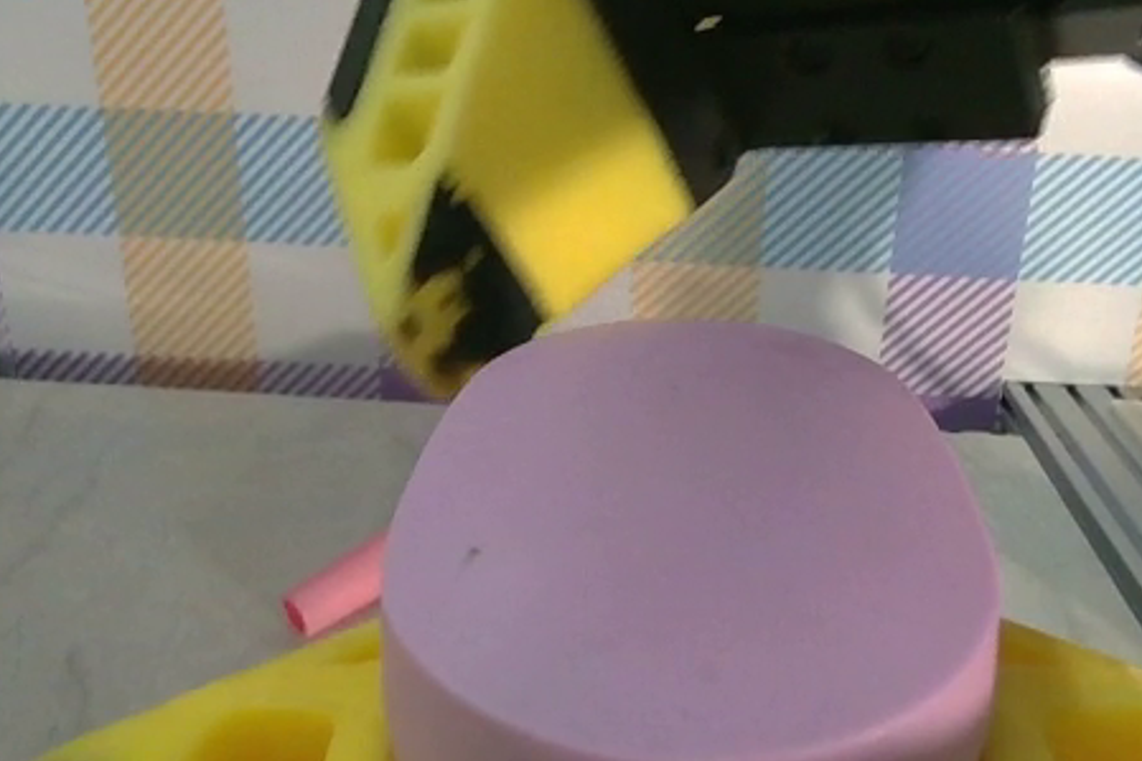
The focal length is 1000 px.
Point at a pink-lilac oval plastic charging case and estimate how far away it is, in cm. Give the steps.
Position in the image: (690, 581)
Opposite edges: (382, 608), (998, 608)
Apparent size = 998 - 382 = 616 px
Physical size: about 3.6 cm
Depth = focal length * physical size / apparent size = 1000 * 3.6 / 616 = 5.8 cm
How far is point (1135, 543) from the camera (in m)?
0.518
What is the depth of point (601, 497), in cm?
6.7
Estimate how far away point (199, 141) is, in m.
0.658
